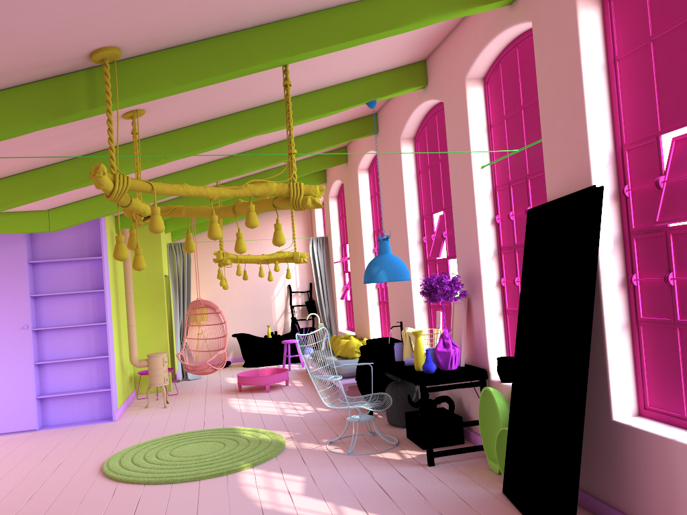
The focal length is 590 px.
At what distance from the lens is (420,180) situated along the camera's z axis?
7661 millimetres

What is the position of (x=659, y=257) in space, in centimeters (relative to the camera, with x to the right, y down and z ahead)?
(195, -4, 367)

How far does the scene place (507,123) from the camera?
539 cm

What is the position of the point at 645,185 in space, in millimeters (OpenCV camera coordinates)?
(1884, -492, 3708)

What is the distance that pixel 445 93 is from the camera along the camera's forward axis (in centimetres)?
615

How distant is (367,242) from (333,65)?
15.0 feet

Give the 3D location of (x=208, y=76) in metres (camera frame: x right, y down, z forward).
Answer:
(-0.93, -1.29, 4.10)

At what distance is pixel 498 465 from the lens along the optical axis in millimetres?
4892

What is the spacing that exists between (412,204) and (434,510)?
4205 millimetres

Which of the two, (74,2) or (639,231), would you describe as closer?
(74,2)

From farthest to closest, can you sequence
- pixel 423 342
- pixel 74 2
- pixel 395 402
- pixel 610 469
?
pixel 395 402 > pixel 423 342 > pixel 610 469 > pixel 74 2

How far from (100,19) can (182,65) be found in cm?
74

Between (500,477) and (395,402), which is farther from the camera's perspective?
(395,402)

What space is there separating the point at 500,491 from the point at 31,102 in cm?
439

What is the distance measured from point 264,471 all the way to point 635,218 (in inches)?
153

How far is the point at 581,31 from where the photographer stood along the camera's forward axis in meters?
3.96

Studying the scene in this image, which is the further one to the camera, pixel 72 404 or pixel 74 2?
pixel 72 404

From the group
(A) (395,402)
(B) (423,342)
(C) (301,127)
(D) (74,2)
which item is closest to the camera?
(D) (74,2)

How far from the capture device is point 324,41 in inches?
169

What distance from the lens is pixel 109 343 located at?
27.7 feet

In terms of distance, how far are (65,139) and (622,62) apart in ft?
14.6

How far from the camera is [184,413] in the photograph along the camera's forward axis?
8.64m

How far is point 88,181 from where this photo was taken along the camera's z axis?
5.81m
